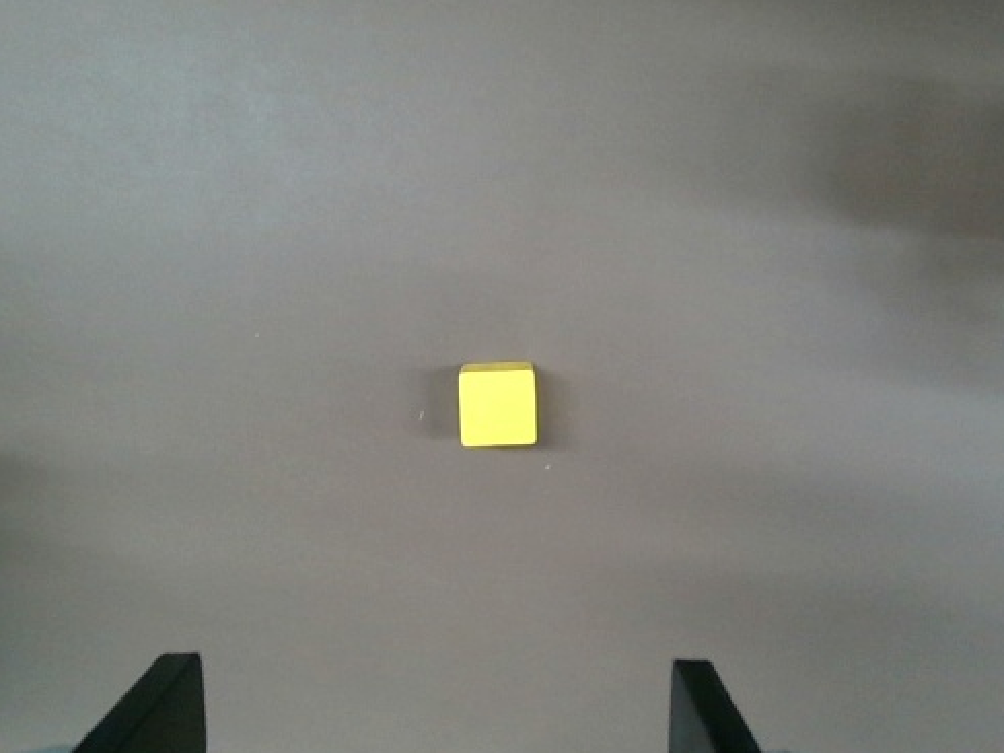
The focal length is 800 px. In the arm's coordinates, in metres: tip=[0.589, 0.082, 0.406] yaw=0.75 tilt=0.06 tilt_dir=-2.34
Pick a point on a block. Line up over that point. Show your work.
Block: at (498, 406)
Spot straight below the gripper: (508, 415)
Gap right in the image ~ -0.007 m
Gap up in the image ~ 0.006 m
Image right, in the arm's axes = (cos(yaw), sin(yaw)) = (cos(0.75), sin(0.75)) = (0.732, 0.682)
Image up, in the arm's axes = (-sin(yaw), cos(yaw)) = (-0.682, 0.732)
Move = gap right * image right + gap up * image up = -0.007 * (0.732, 0.682) + 0.006 * (-0.682, 0.732) = (-0.009, 0.000) m
Goal = tip + move = (0.589, 0.082) + (-0.009, 0.000) = (0.580, 0.082) m
Length of the move = sqrt((-0.009)**2 + 0.000**2) = 0.009 m
Already lined up (within 0.02 m)? 0.009 < 0.02, so yes
